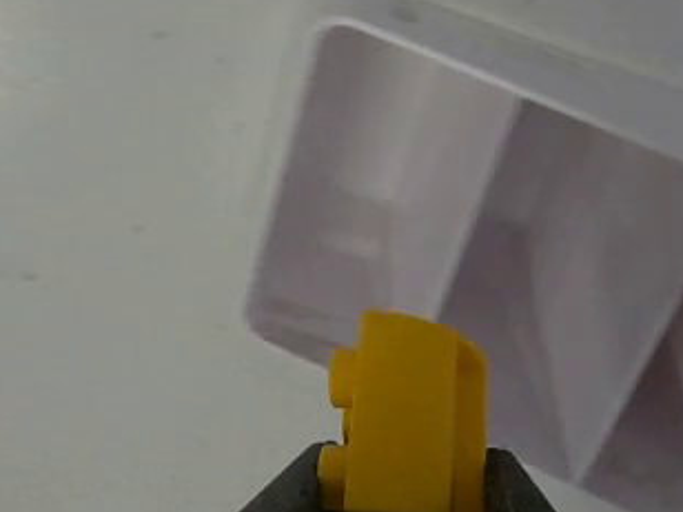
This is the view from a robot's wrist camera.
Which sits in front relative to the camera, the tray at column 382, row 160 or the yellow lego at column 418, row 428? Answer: the yellow lego
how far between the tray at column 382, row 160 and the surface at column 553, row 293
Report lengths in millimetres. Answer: 75 mm
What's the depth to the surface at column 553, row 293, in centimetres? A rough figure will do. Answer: 28 cm
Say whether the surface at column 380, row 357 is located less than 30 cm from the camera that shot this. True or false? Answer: true
